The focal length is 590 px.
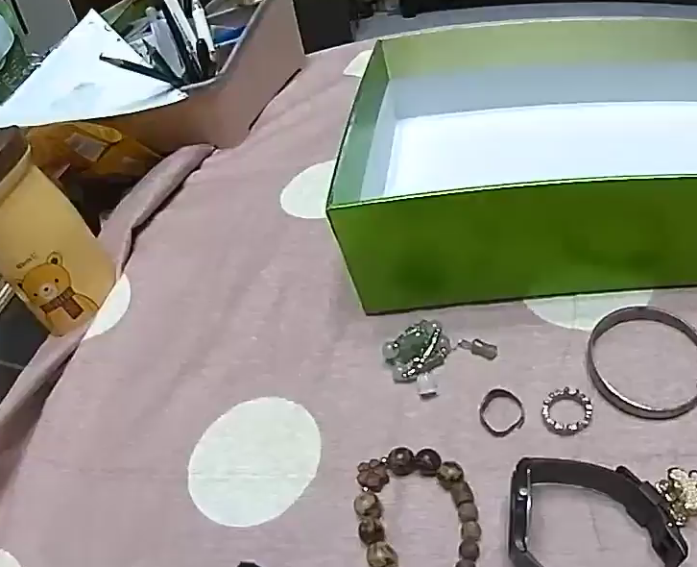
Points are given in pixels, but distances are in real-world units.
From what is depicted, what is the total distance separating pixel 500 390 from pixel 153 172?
359mm

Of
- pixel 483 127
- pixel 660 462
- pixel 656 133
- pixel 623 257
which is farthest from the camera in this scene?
pixel 483 127

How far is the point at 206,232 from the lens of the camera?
425 millimetres

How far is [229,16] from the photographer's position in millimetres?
539

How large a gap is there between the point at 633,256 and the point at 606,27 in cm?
21.0

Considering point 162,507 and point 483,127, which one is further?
point 483,127

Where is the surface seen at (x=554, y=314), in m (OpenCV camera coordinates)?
(0.104, 0.015, 0.286)

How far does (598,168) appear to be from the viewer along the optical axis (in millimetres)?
357

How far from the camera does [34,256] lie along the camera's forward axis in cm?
36.1

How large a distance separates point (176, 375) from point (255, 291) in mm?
70

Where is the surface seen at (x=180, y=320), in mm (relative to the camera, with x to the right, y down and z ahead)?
(-108, 19, 365)

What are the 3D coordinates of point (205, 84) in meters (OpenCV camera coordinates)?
(-0.126, -0.168, 0.469)

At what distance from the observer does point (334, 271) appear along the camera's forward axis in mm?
354

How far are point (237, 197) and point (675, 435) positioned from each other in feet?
1.135

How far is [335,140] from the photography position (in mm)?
466

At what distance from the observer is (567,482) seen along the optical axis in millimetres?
218

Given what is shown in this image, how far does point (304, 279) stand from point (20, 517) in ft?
0.747

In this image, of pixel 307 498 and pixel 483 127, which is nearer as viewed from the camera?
pixel 307 498

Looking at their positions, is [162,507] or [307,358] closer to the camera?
[162,507]

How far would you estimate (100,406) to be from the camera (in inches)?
13.14

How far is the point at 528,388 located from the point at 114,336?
266mm

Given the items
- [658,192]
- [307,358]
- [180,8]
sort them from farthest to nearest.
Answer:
1. [180,8]
2. [307,358]
3. [658,192]

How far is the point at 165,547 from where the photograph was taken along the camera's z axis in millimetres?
257
